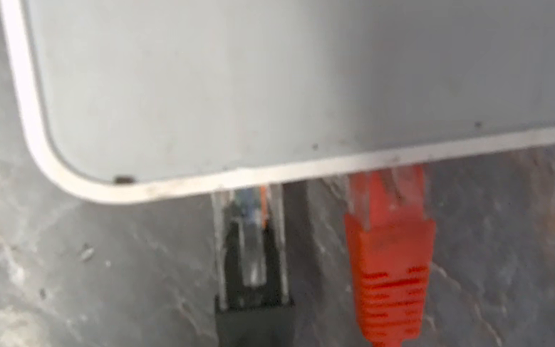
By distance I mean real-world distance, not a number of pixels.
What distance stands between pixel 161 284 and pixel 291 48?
1.87 inches

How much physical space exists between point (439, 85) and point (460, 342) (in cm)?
5.7

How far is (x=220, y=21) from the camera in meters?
0.069

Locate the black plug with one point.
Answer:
[252, 302]

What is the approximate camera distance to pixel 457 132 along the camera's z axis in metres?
0.079

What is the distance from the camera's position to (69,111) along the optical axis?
0.216ft

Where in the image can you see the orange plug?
(387,258)

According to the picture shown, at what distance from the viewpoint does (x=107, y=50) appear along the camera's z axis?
6.6cm

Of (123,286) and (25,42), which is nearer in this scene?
(25,42)

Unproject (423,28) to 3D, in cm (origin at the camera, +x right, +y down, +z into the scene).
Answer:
(2.2, -2.1, 7.5)

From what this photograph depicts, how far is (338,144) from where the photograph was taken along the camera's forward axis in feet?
0.252

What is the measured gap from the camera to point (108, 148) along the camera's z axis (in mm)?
68

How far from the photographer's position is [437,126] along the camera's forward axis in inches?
3.11

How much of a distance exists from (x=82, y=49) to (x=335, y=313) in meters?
0.067

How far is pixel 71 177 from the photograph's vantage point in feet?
0.218

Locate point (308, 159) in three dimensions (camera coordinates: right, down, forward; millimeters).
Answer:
(5, -2, 76)

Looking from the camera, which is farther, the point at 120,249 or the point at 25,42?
the point at 120,249

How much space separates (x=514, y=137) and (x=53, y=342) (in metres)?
0.088
